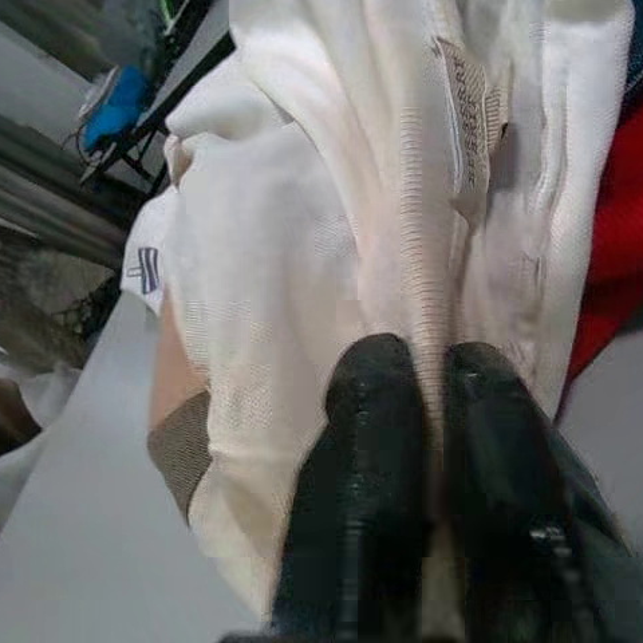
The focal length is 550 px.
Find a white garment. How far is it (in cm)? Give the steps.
Pixel: (339, 220)
Edges: (174, 306), (578, 306)
Apparent span = 578 − 174 = 404 px
Actual span ≈ 10.2 cm
Distance = focal length × actual span / apparent span = 550 × 10.2 / 404 = 13.9 cm
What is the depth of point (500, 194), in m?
0.12
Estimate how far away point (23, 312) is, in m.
1.10
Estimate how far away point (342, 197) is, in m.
0.13
